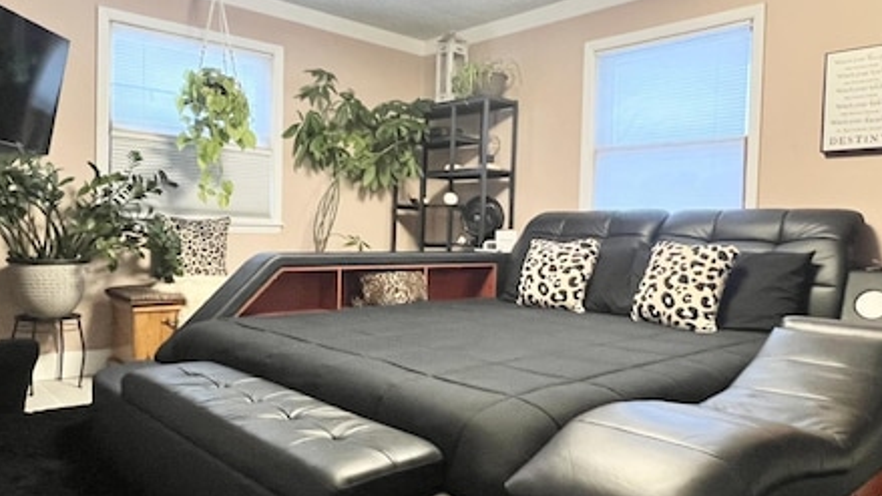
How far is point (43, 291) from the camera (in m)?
3.191
